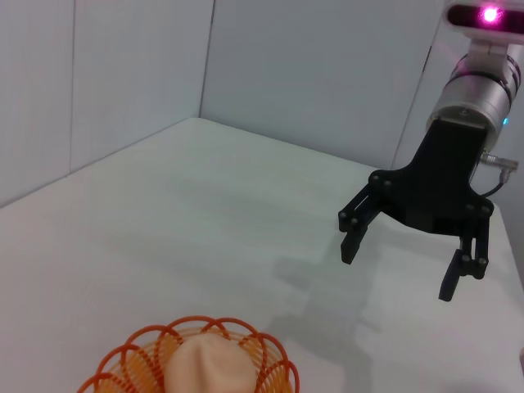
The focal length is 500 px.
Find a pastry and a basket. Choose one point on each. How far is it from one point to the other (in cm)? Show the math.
Pastry: at (209, 368), depth ~ 32.0 cm
Basket: at (192, 360), depth ~ 32.3 cm
Offset in the image plane ~ 1.2 cm
Depth offset = 32.3 - 32.0 = 0.3 cm
Total distance = sqrt(offset in the image plane**2 + depth offset**2) = sqrt(1.2**2 + 0.3**2) = 1.2 cm
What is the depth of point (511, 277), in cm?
64.1
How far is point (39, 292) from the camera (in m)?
0.445
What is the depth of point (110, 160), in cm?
71.6
